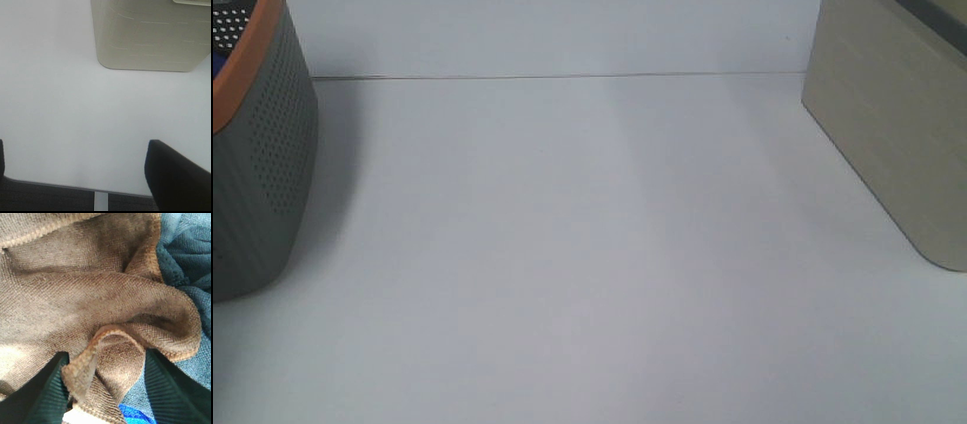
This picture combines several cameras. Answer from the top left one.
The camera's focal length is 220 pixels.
### how far do I still have to push forward to be even with the beige basket at pixel (150, 39)
Answer in cm.
about 28.0 cm

### Is the beige basket at pixel (150, 39) on the gripper's line, within 5 cm?
no

